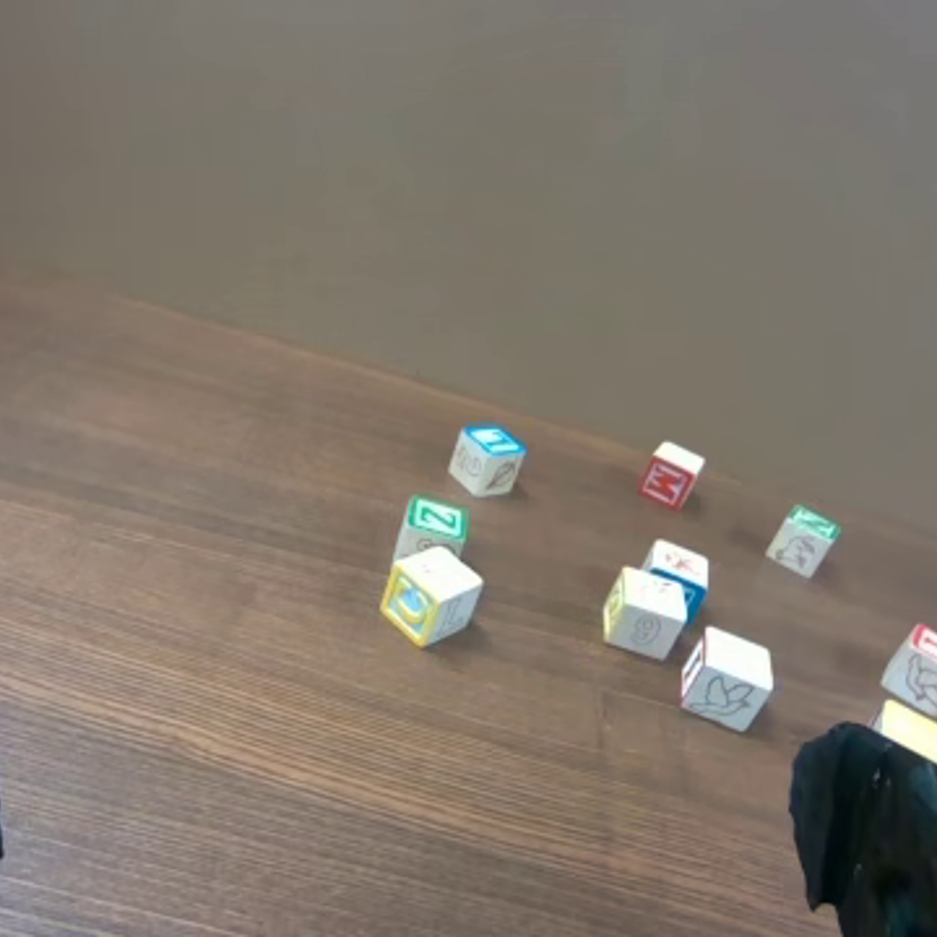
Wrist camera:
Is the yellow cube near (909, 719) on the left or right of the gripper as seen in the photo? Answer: Right, no doubt.
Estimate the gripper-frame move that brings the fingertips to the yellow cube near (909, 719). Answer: Shift 222 mm to the right, 193 mm down and 217 mm forward.
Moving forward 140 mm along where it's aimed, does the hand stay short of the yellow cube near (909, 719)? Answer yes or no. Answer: yes
